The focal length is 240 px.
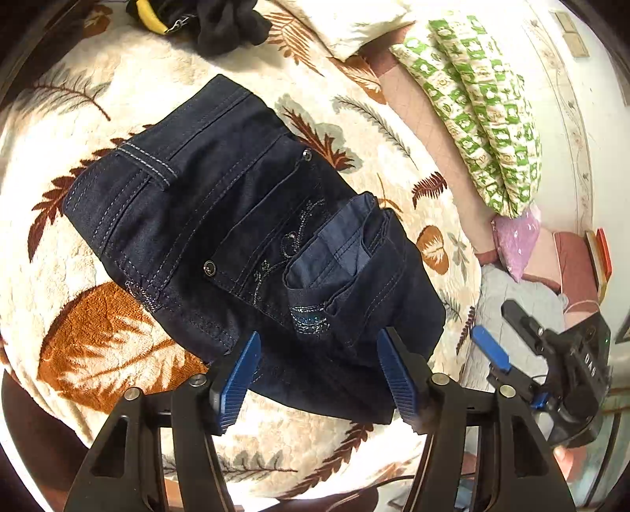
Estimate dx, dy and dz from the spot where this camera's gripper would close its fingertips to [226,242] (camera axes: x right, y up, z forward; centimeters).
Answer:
(-7.9, 5.7, 7.1)

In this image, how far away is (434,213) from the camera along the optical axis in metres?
0.582

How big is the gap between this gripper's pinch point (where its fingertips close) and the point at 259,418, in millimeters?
175

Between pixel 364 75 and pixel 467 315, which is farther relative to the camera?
pixel 467 315

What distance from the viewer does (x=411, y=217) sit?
488 millimetres

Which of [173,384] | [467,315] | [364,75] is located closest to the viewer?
[173,384]

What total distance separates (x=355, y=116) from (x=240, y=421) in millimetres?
524

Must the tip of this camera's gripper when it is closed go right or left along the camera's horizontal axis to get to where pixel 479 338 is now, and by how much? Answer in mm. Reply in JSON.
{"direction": "right", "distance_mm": 212}

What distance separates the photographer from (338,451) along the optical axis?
27.6cm

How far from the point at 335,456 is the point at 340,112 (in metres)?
0.568

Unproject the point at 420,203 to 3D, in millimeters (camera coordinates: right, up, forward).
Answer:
(247, 155, 530)

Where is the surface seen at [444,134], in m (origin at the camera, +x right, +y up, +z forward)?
(0.323, 0.338, 0.487)

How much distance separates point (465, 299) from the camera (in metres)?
0.678

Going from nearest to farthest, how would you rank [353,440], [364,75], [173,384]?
[173,384]
[353,440]
[364,75]

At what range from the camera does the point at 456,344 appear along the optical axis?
62.4 centimetres

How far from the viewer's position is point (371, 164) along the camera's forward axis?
1.372 feet

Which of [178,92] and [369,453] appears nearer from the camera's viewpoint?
[178,92]

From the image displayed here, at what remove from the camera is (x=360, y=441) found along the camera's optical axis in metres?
0.293

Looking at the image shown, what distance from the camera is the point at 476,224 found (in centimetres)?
66.4

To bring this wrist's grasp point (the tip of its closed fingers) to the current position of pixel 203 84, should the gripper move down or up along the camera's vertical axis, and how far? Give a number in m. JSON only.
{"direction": "up", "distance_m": 0.258}

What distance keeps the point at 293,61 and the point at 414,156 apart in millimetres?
377

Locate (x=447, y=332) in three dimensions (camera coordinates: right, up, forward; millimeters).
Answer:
(355, -175, 577)

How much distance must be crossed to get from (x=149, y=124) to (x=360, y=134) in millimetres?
363

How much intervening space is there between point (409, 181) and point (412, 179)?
0.72 inches

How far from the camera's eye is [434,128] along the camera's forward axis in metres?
0.486

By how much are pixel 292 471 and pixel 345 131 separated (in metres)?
0.535

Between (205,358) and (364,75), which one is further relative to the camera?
(364,75)
